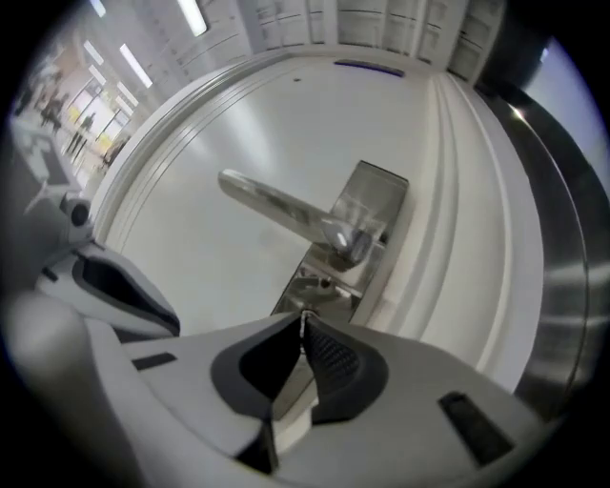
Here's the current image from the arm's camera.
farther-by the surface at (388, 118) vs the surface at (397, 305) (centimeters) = 10.5
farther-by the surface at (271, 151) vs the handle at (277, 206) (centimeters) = 11.4
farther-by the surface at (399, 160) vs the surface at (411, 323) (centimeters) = 8.0
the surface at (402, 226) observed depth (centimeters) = 14.2
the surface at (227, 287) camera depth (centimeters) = 15.2
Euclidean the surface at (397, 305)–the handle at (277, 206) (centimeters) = 11.8
